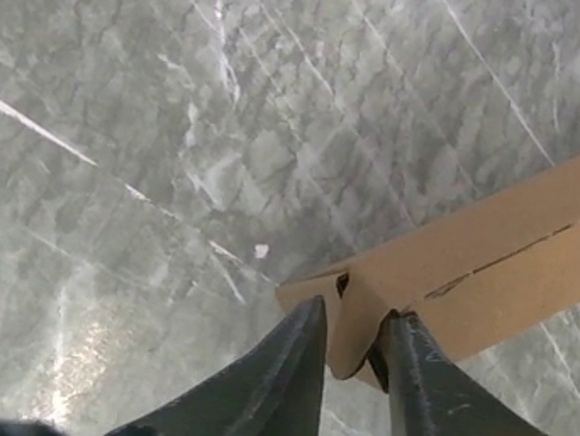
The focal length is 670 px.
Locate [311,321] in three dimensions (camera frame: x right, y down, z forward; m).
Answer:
(0.005, 0.023, 0.146)

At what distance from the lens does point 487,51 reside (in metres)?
0.314

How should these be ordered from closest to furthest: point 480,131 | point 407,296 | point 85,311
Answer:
point 407,296, point 85,311, point 480,131

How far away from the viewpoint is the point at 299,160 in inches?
11.64

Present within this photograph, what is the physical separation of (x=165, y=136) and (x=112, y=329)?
8.2 centimetres

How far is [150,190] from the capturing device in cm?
28.6

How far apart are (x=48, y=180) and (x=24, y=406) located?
8.9 centimetres

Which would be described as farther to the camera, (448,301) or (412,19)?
(412,19)

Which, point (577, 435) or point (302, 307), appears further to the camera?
point (577, 435)

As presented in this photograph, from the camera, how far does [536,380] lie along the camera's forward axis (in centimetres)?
29.7

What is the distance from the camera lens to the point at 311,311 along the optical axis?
15.1 centimetres

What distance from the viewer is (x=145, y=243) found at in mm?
283

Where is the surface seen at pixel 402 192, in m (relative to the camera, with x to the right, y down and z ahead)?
(0.052, -0.012, 0.300)

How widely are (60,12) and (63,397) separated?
15.6cm

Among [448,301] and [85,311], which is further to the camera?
[85,311]

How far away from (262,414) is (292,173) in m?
0.205

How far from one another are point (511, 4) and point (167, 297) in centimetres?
21.4

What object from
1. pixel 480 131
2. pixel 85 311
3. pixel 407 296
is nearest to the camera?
pixel 407 296

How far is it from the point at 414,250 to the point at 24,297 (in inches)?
7.02

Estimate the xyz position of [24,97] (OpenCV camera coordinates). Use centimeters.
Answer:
(-10.5, -4.8, 28.4)

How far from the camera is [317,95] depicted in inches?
11.83

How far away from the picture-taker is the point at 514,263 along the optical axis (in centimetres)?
14.9

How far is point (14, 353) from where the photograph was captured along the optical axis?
10.70 inches
